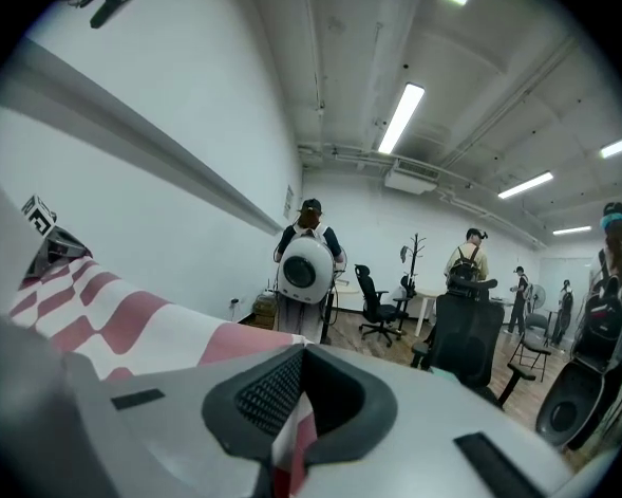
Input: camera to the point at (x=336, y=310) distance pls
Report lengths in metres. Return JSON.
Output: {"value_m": 3.15}
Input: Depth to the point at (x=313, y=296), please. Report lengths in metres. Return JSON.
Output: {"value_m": 0.88}
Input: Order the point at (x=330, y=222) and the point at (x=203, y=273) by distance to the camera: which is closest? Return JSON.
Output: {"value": "point at (x=203, y=273)"}
